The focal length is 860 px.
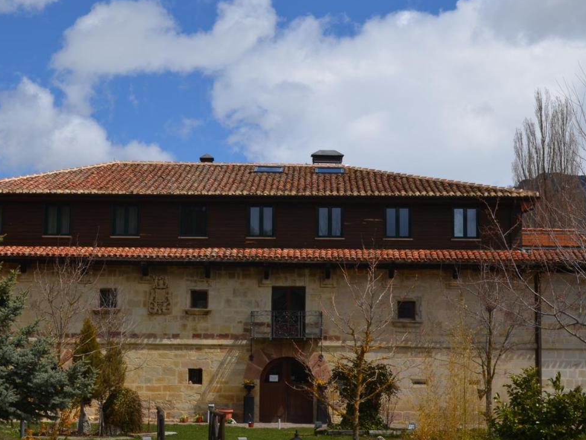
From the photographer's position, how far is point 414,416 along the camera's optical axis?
27459 millimetres

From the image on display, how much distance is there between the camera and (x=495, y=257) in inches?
1082

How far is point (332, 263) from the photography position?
27.9 m

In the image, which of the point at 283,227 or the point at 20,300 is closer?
the point at 20,300

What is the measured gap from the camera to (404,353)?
27.9 meters

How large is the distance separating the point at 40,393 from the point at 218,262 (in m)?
9.89

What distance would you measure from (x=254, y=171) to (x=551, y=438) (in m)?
17.6

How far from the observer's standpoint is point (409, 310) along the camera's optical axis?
28.3 metres

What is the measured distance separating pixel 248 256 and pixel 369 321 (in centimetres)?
1222

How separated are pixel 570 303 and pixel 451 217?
15.5ft

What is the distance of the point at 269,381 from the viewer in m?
28.3

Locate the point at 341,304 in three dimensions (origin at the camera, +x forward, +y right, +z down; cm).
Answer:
(2824, 158, 276)

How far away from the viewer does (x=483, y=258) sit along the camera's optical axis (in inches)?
1084

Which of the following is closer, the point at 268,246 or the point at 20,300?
the point at 20,300

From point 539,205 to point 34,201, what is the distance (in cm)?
2094

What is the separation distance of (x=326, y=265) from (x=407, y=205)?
367cm

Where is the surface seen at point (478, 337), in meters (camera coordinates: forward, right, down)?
(27.64, 5.94, 3.76)

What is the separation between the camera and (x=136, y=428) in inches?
934

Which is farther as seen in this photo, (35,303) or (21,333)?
(35,303)

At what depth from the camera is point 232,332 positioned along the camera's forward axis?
28401mm

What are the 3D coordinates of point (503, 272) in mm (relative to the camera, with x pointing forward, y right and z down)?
(27090, 6594, 1640)
